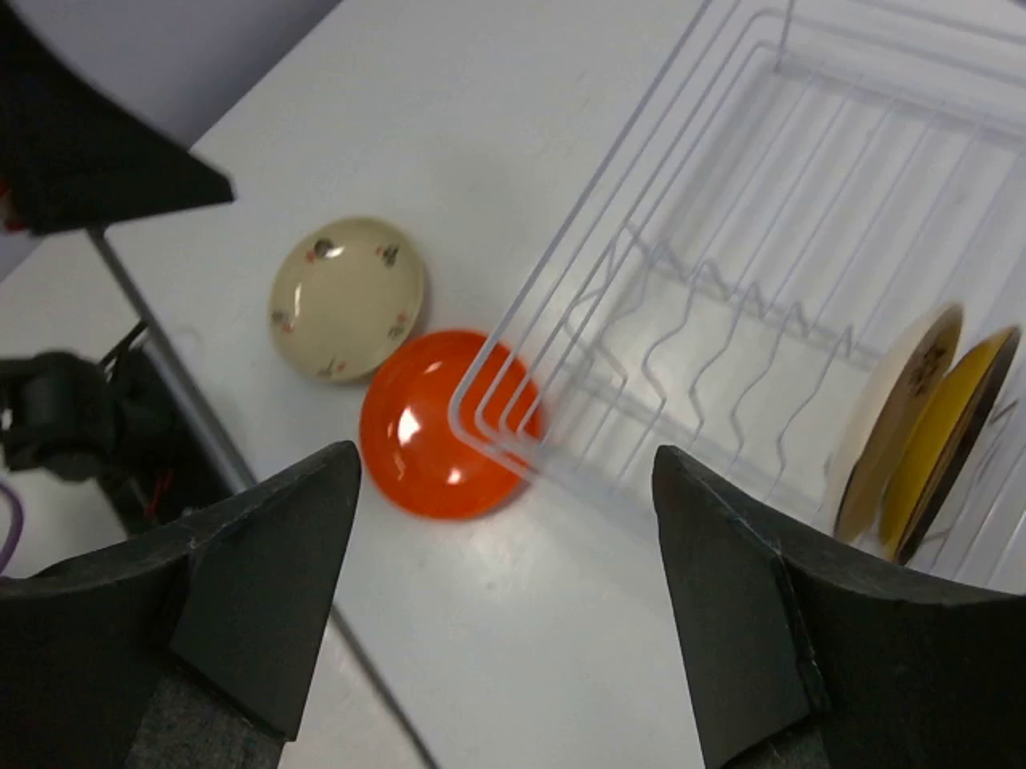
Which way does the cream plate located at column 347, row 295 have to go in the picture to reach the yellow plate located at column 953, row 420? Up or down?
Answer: down
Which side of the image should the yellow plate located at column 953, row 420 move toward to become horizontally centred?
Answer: left
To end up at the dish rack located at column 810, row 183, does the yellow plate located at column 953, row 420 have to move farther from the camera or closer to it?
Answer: farther
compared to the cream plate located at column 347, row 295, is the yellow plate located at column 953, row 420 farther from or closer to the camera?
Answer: closer
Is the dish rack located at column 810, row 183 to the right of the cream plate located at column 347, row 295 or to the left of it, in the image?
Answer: right
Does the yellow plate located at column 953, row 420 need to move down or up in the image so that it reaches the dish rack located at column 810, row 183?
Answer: up
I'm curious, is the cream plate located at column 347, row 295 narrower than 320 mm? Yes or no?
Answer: yes
